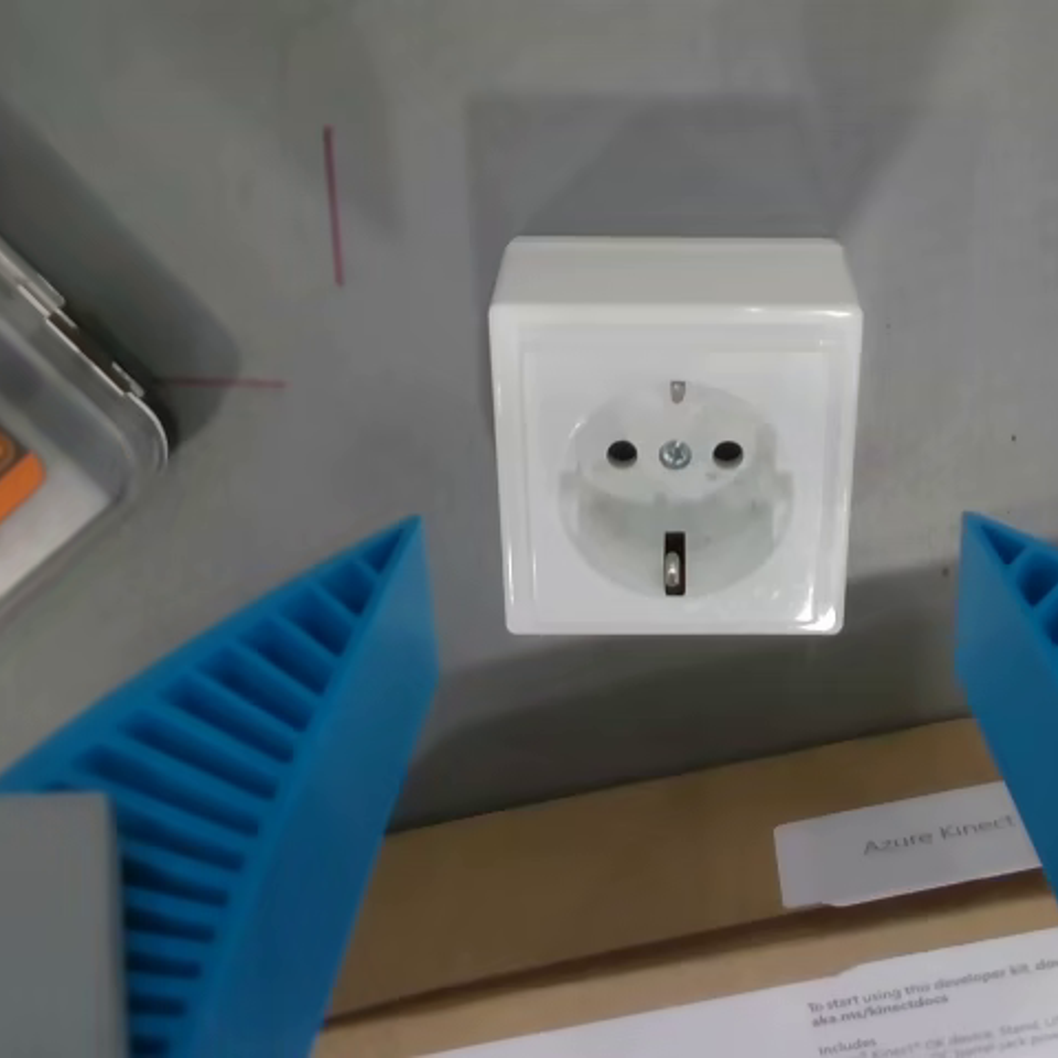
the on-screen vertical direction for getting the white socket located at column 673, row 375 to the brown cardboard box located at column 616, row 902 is down
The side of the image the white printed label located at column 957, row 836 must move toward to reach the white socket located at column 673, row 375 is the left.
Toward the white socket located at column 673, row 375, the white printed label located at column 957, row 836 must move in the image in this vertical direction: up.
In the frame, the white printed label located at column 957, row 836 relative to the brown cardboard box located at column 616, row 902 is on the right.
